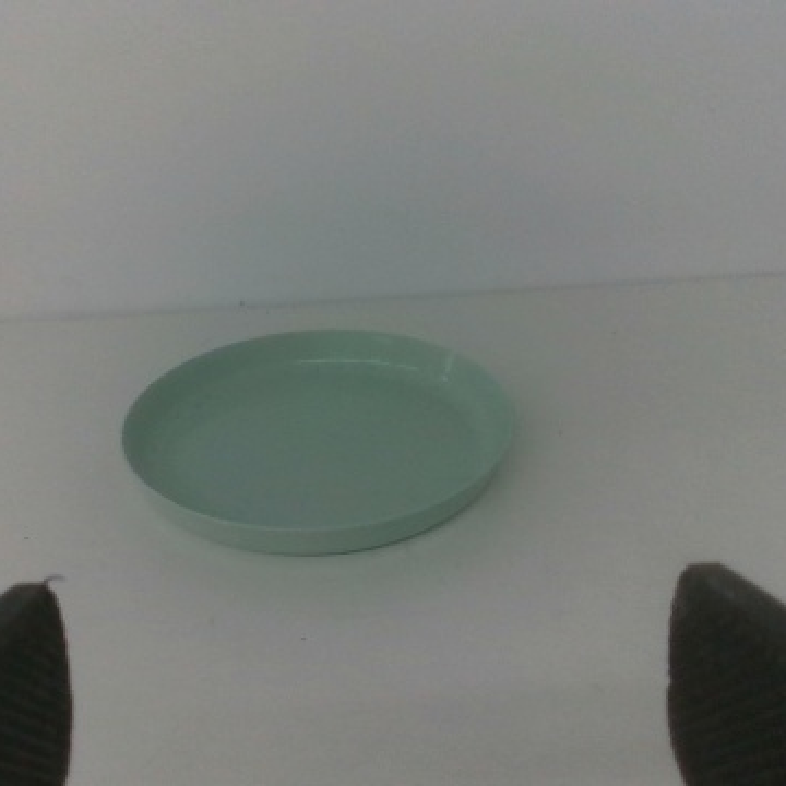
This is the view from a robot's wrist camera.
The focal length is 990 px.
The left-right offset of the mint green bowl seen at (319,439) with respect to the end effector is 0.4 in to the left.
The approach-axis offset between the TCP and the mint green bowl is 13.5 in.
